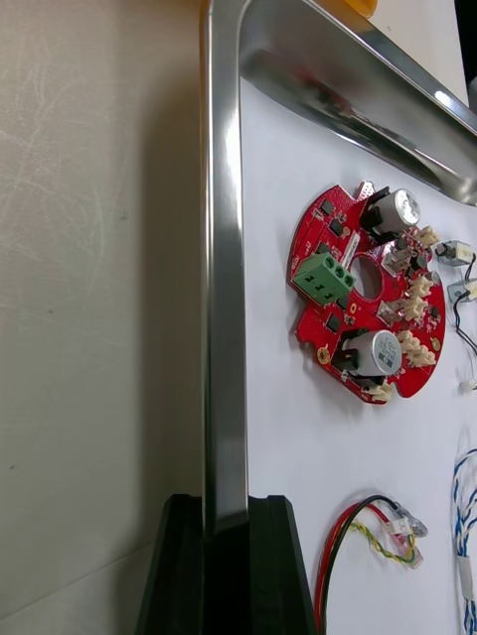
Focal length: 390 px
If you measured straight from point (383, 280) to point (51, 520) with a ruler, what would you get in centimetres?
15.2
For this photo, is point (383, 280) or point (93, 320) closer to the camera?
point (93, 320)
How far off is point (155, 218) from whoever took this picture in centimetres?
11.4
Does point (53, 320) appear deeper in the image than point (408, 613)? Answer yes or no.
no
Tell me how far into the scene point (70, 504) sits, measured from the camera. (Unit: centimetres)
9.3
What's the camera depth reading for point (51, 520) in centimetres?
9.0
